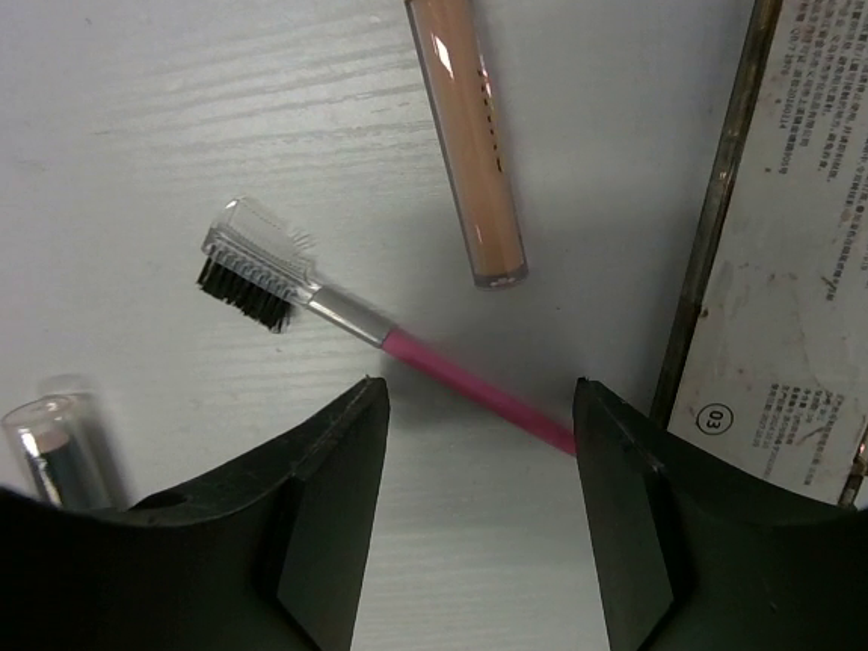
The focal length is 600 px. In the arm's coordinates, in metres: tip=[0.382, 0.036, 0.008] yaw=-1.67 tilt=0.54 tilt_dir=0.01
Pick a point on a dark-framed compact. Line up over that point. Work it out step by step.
Dark-framed compact: pixel (823, 233)
Spot straight below the gripper: (478, 387)
Error right in the image: about 0.073 m
Error up in the image: about 0.041 m
Image right, in the arm's axes = (cos(yaw), sin(yaw)) = (cos(-1.67), sin(-1.67)) = (-0.099, -0.995)
Image up, in the arm's axes = (-sin(yaw), cos(yaw)) = (0.995, -0.099)
Move = error right * image right + error up * image up = 0.073 * (-0.099, -0.995) + 0.041 * (0.995, -0.099) = (0.034, -0.077) m
Goal = tip + move = (0.382, 0.036) + (0.034, -0.077) = (0.416, -0.041) m
Distance to move = sqrt(0.034^2 + (-0.077)^2) = 0.084 m
Lined up already (within 0.02 m)? 0.084 >= 0.02, so no
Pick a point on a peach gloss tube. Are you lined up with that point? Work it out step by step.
Peach gloss tube: pixel (470, 142)
Spot straight below the gripper: (478, 387)
Error right in the image: about -0.001 m
Error up in the image: about 0.060 m
Image right, in the arm's axes = (cos(yaw), sin(yaw)) = (cos(-1.67), sin(-1.67)) = (-0.099, -0.995)
Image up, in the arm's axes = (-sin(yaw), cos(yaw)) = (0.995, -0.099)
Move = error right * image right + error up * image up = -0.001 * (-0.099, -0.995) + 0.060 * (0.995, -0.099) = (0.060, -0.005) m
Goal = tip + move = (0.382, 0.036) + (0.060, -0.005) = (0.442, 0.031) m
Distance to move = sqrt(0.060^2 + (-0.005)^2) = 0.060 m
Lined up (within 0.02 m)? 0.060 >= 0.02, so no
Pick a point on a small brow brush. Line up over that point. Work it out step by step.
Small brow brush: pixel (287, 281)
Spot straight below the gripper: (478, 387)
Error right in the image: about -0.046 m
Error up in the image: about 0.028 m
Image right, in the arm's axes = (cos(yaw), sin(yaw)) = (cos(-1.67), sin(-1.67)) = (-0.099, -0.995)
Image up, in the arm's axes = (-sin(yaw), cos(yaw)) = (0.995, -0.099)
Move = error right * image right + error up * image up = -0.046 * (-0.099, -0.995) + 0.028 * (0.995, -0.099) = (0.032, 0.043) m
Goal = tip + move = (0.382, 0.036) + (0.032, 0.043) = (0.414, 0.079) m
Distance to move = sqrt(0.032^2 + 0.043^2) = 0.054 m
Lined up already (within 0.02 m)? 0.054 >= 0.02, so no
